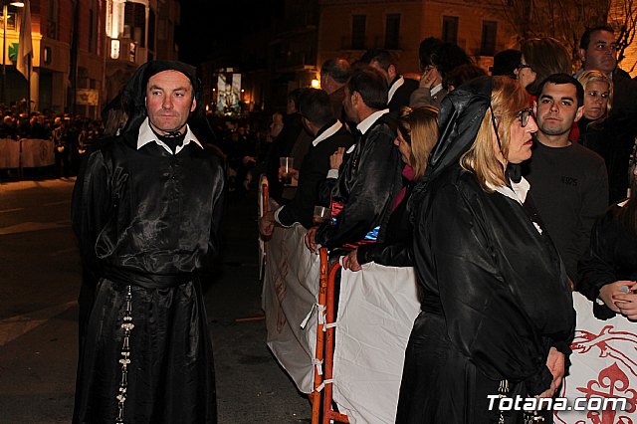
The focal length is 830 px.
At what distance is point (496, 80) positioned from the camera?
11.2 feet

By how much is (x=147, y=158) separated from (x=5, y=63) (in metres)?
30.0

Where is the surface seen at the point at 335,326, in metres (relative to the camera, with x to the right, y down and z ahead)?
(0.12, 0.78, 5.60)

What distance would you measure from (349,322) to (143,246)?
161cm

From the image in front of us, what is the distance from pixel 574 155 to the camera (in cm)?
533

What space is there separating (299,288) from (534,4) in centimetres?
1944

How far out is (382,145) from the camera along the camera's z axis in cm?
563

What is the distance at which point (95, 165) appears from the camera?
4500 millimetres

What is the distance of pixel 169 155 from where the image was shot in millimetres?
4582

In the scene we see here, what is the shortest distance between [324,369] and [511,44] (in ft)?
130

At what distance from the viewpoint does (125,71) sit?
49.4m

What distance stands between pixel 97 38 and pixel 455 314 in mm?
44786

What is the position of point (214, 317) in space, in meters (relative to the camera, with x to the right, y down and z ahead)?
(-1.16, 1.17, 9.27)

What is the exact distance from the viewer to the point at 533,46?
20.7 ft

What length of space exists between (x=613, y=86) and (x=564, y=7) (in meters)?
16.8

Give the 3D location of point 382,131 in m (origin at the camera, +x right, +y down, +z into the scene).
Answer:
(0.44, -0.55, 5.67)

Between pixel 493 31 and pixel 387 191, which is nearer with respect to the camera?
pixel 387 191

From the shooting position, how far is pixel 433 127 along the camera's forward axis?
17.0 ft

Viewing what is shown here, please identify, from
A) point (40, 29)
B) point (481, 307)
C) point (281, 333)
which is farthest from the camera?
point (40, 29)

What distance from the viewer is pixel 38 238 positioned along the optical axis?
538 inches

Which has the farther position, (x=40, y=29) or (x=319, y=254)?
(x=40, y=29)

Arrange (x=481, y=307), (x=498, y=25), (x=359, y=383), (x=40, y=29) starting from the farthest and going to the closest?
1. (x=498, y=25)
2. (x=40, y=29)
3. (x=359, y=383)
4. (x=481, y=307)

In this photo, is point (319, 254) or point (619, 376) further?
point (319, 254)
